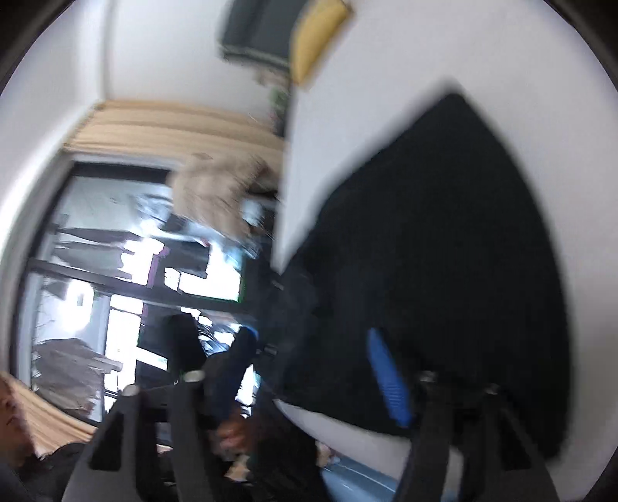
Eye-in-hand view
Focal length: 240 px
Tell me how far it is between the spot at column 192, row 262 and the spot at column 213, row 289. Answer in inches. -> About 16.8in.
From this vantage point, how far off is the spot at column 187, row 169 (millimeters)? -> The spot at column 187, row 169 sits about 1206mm away.
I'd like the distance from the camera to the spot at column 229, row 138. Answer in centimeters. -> 153.7cm.
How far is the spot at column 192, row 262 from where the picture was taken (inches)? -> About 93.6in.
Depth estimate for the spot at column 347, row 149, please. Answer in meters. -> Close to 0.334m.
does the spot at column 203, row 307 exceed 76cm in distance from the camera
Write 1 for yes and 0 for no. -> 1
